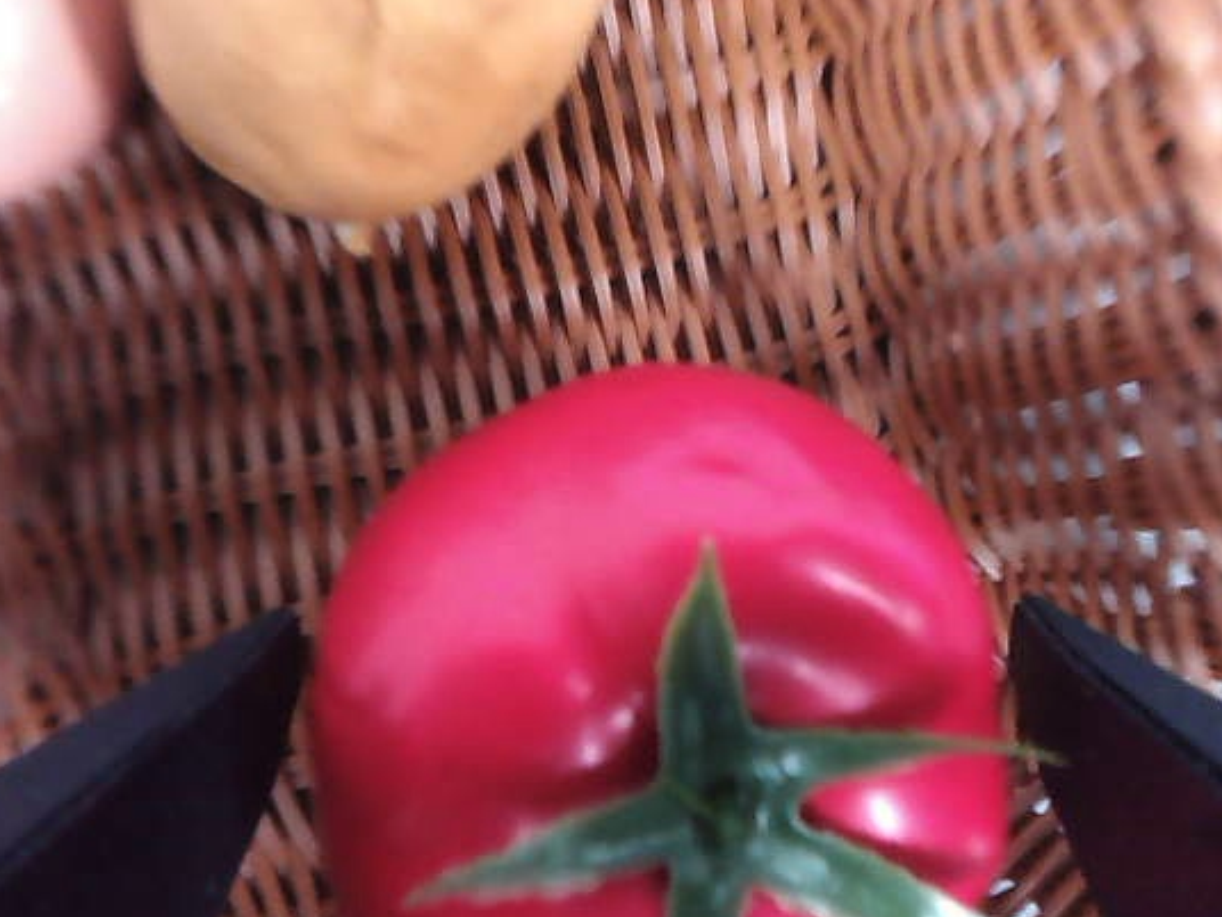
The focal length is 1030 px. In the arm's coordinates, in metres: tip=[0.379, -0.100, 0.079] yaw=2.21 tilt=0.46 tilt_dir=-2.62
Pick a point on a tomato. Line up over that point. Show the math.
Tomato: at (646, 658)
Spot straight below the gripper: (668, 631)
Offset right in the picture ≈ -0.003 m
Offset up in the picture ≈ 0.002 m
Picture right, in the arm's axes = (cos(yaw), sin(yaw)) = (cos(2.21), sin(2.21)) = (-0.597, 0.803)
Picture up, in the arm's axes = (-sin(yaw), cos(yaw)) = (-0.803, -0.597)
Move = offset right × picture right + offset up × picture up = -0.003 × (-0.597, 0.803) + 0.002 × (-0.803, -0.597) = (0.000, -0.004) m
New position = tip + move = (0.379, -0.100) + (0.000, -0.004) = (0.379, -0.104) m
Length of the move = √(0.000² + (-0.004)²) = 0.004 m
Lined up before the move (within 0.02 m)? 0.004 < 0.02, so yes
